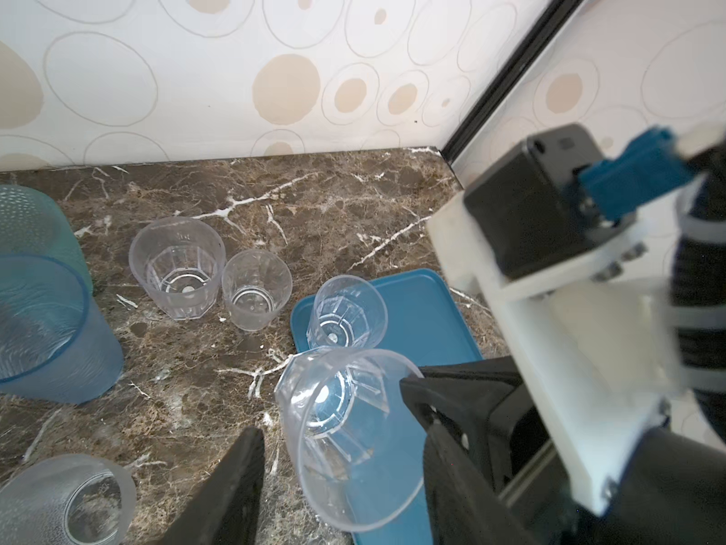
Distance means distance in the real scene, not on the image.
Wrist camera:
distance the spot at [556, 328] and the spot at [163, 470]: 13.8 inches.
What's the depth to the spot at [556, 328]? 3.8 inches.
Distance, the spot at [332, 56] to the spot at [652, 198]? 18.5 inches.
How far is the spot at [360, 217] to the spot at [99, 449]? 16.8 inches.
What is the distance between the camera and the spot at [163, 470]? 11.0 inches.
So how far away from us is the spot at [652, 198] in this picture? 3.0 inches.
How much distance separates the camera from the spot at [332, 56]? 17.2 inches.
